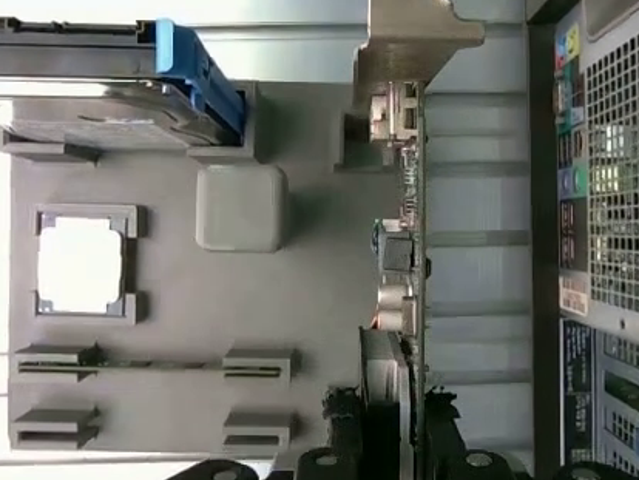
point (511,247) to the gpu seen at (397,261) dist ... 21.0 cm
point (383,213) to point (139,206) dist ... 13.6 cm
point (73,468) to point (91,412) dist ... 4.5 cm
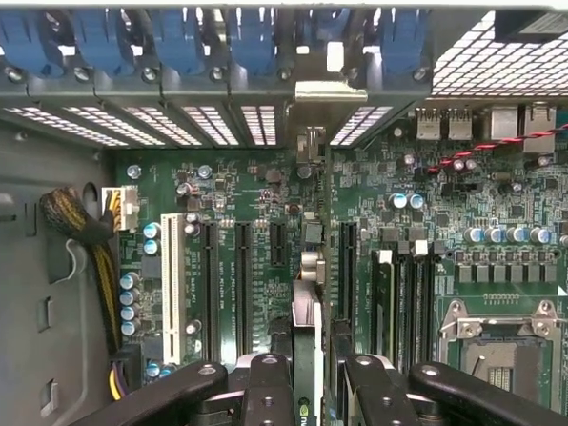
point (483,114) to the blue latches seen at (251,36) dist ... 15.8 cm
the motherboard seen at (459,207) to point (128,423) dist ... 20.9 cm
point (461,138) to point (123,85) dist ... 17.5 cm
